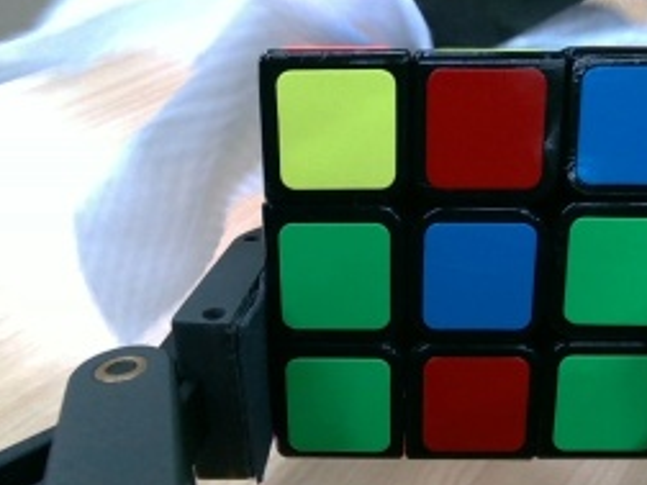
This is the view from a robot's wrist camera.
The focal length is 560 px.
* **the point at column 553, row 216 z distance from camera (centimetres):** 7.6
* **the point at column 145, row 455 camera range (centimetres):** 5.8
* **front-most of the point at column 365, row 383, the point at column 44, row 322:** point at column 365, row 383
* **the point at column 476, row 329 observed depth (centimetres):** 8.1
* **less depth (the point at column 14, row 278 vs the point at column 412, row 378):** point at column 412, row 378
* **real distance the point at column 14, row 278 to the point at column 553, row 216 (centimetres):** 25.5
